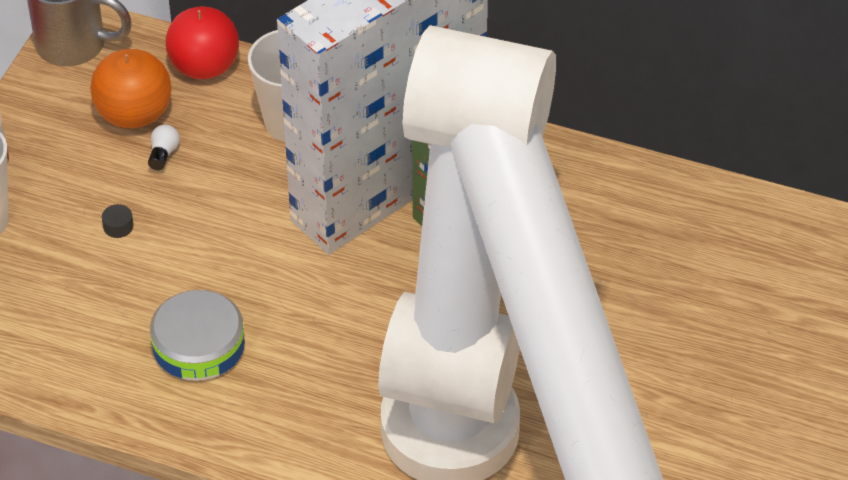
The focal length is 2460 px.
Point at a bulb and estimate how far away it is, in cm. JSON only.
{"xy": [162, 145], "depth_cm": 239.2}
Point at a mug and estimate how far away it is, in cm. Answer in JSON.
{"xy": [73, 29], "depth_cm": 245.7}
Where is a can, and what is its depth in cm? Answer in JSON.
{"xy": [197, 335], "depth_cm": 222.5}
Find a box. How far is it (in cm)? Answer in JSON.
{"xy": [354, 107], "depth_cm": 221.1}
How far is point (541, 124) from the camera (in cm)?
198.4
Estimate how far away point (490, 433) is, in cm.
215.4
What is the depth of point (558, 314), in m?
1.90
